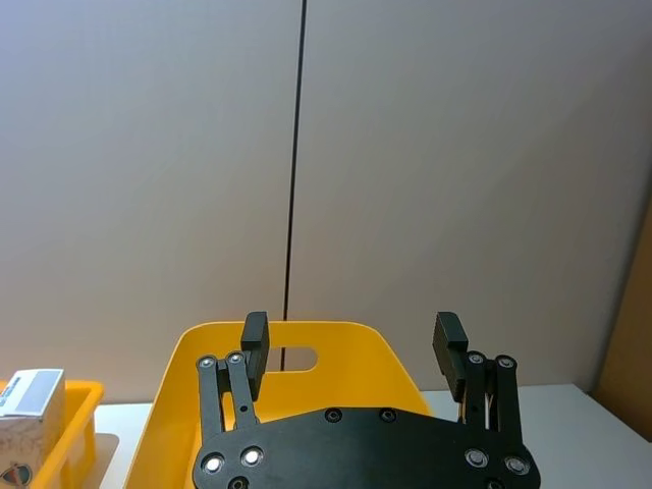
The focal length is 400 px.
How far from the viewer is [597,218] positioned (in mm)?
496

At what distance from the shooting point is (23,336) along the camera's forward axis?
419mm

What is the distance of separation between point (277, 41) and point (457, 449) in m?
0.385

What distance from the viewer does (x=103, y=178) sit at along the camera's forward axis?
39.1cm

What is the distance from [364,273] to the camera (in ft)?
1.532

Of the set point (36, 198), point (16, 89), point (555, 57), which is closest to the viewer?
point (16, 89)

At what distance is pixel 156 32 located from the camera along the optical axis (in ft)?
1.200

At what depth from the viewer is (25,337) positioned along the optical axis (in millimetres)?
420

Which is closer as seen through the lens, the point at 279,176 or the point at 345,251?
the point at 279,176

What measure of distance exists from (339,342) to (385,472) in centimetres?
34.2

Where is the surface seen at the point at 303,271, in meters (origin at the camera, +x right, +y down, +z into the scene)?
(-0.028, 0.030, 0.454)

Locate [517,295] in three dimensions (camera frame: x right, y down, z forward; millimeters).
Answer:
(241, 66, 508)

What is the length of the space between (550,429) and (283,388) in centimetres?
32.3

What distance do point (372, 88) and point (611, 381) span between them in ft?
1.641

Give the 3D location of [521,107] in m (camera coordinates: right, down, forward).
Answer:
(0.215, -0.153, 0.442)

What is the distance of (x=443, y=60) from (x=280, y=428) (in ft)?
1.348

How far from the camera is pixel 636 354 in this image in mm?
501

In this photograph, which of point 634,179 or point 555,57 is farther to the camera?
point 634,179

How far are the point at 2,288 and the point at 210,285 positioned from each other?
0.671 ft

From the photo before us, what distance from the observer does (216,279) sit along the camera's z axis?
0.439 m

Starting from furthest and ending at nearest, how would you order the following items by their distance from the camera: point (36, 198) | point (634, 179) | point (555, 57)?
point (634, 179), point (555, 57), point (36, 198)

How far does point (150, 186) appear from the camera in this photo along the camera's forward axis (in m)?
0.401

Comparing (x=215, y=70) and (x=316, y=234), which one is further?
(x=316, y=234)
